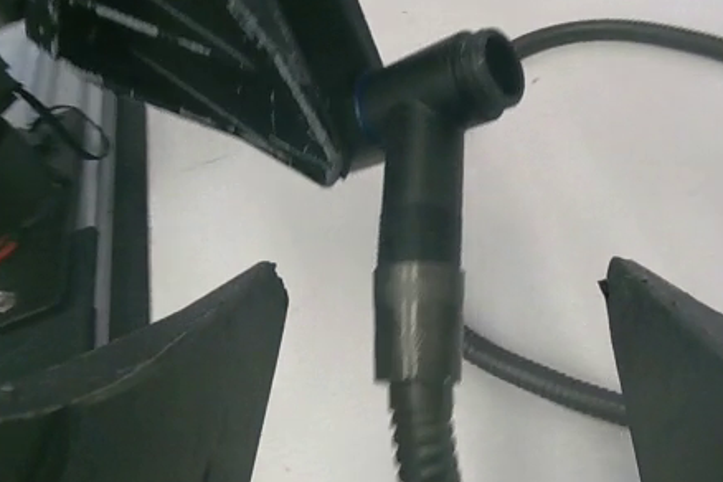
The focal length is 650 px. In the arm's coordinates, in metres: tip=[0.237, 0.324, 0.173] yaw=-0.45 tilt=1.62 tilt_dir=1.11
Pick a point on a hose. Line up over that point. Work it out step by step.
Hose: at (576, 395)
Where the gripper would land: (446, 278)
Error right in the image ≈ 0.026 m
Error up in the image ≈ 0.037 m (measured in the arm's xy plane; from this camera angle, the point appears below the landing spot)
Image right, in the arm's axes = (cos(yaw), sin(yaw)) = (cos(-0.45), sin(-0.45)) = (0.900, -0.435)
Image up, in the arm's axes = (-sin(yaw), cos(yaw)) = (0.435, 0.900)
Move = error right * image right + error up * image up = 0.026 * (0.900, -0.435) + 0.037 * (0.435, 0.900) = (0.039, 0.022) m
Goal = tip + move = (0.237, 0.324) + (0.039, 0.022) = (0.276, 0.346) m
Length of the move = sqrt(0.039^2 + 0.022^2) = 0.045 m
Lined up to begin with (within 0.02 m)? 0.045 >= 0.02, so no
